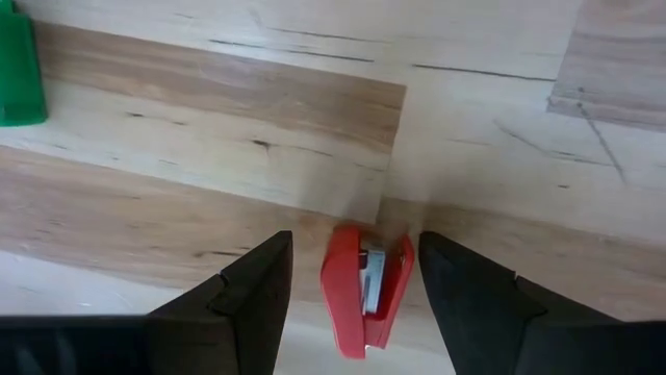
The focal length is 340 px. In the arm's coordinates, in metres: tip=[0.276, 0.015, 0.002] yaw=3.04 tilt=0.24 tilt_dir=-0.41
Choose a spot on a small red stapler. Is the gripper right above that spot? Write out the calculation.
Small red stapler: pixel (364, 290)
Where the gripper would land: (366, 249)
Offset right in the picture: about 0.002 m
Offset up in the picture: about -0.008 m
Picture right, in the arm's axes = (cos(yaw), sin(yaw)) = (cos(3.04), sin(3.04)) = (-0.995, 0.101)
Picture up, in the arm's axes = (-sin(yaw), cos(yaw)) = (-0.101, -0.995)
Move = offset right * picture right + offset up * picture up = 0.002 * (-0.995, 0.101) + (-0.008) * (-0.101, -0.995) = (-0.001, 0.008) m
Goal = tip + move = (0.276, 0.015) + (-0.001, 0.008) = (0.275, 0.023) m
Distance to move = sqrt((-0.001)^2 + 0.008^2) = 0.008 m
Lined up (within 0.02 m)? 0.008 < 0.02, so yes
